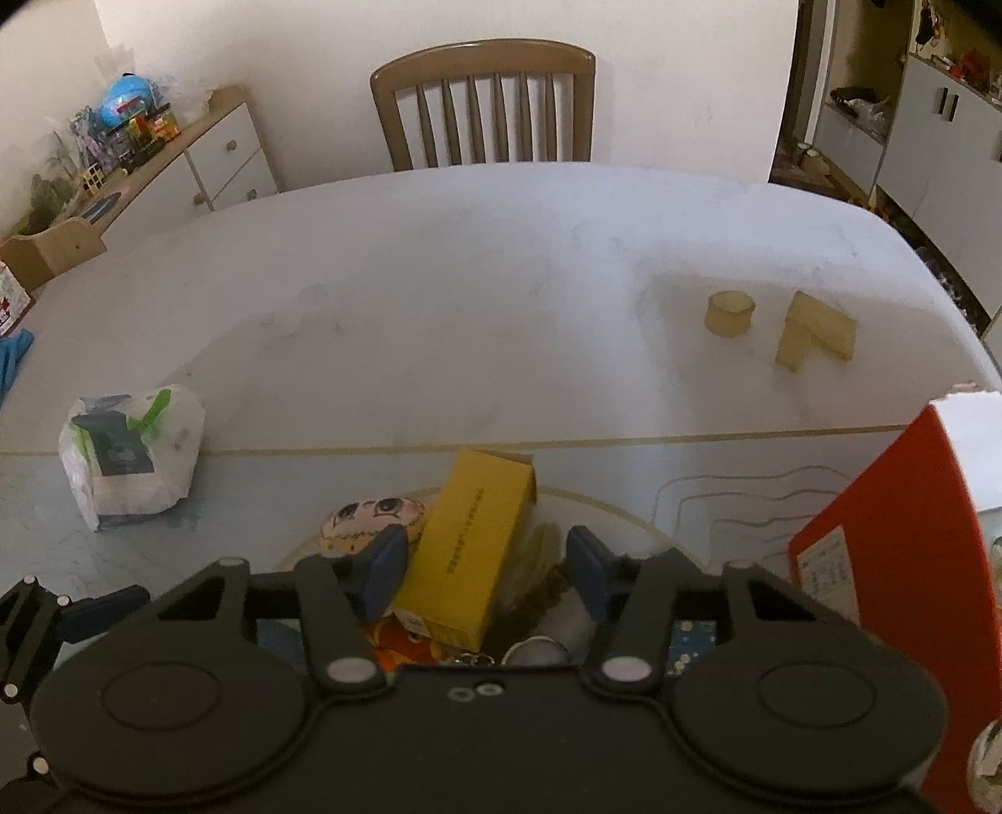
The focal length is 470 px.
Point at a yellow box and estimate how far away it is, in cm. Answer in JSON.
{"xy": [469, 551], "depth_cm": 15.7}
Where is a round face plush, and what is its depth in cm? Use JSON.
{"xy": [366, 520], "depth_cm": 17.7}
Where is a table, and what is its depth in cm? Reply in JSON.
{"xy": [438, 282], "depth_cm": 29.5}
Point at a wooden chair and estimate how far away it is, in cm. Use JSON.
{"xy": [485, 59], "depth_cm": 72.0}
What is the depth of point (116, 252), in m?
0.428
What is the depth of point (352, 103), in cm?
84.4
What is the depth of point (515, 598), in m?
0.176
